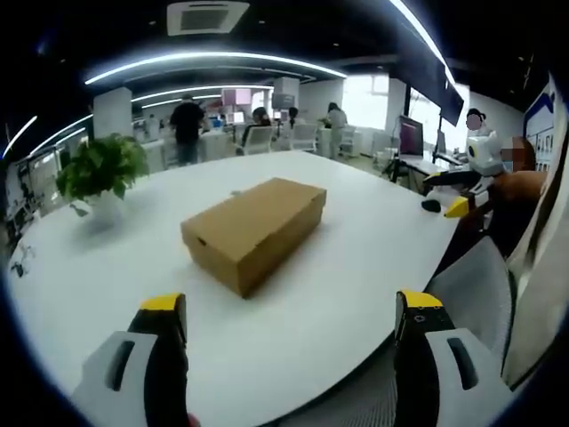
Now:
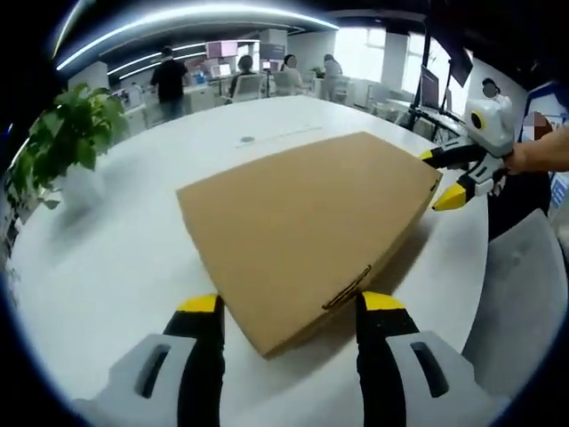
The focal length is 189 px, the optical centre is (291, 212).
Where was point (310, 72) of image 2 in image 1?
[318, 122]
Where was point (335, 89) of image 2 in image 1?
[342, 139]
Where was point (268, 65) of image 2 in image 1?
[279, 115]
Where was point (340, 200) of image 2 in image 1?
[249, 232]
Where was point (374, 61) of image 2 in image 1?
[379, 109]
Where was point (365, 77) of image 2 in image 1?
[371, 126]
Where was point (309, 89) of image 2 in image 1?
[316, 140]
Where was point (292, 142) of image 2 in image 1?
hidden
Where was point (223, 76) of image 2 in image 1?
[237, 124]
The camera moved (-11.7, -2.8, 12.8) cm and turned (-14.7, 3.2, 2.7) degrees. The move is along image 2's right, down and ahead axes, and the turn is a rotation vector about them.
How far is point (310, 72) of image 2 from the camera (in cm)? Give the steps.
Same point in image 1: (318, 122)
Lens distortion: too large to triangulate
Estimated depth ≈ 335.3 cm
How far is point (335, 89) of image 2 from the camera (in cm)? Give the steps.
Same point in image 1: (342, 139)
Lens distortion: too large to triangulate
Estimated depth ≈ 372.2 cm
